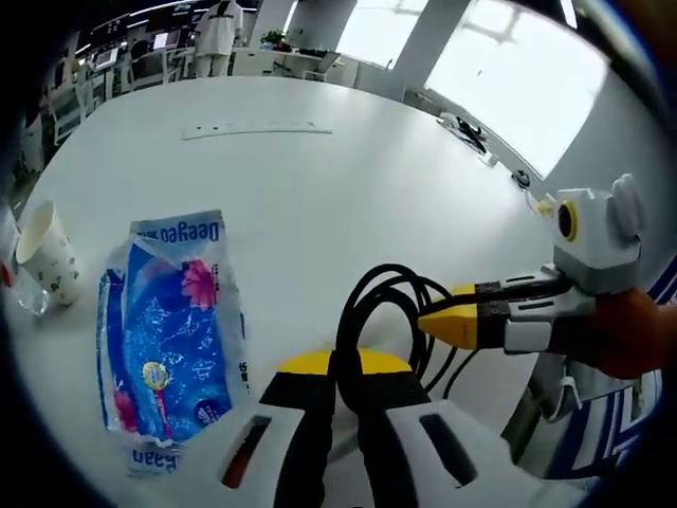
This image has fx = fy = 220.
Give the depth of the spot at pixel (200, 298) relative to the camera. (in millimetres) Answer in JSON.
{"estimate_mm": 132}

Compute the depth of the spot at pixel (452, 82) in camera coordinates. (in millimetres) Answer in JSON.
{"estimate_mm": 1775}

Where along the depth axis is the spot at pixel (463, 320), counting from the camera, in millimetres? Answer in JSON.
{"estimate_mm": 121}

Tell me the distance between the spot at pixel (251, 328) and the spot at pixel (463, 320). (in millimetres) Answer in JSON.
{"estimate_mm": 148}

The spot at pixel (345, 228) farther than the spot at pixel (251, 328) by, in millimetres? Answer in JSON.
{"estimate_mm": 99}

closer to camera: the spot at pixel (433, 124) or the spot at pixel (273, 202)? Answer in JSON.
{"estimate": "spot at pixel (273, 202)"}

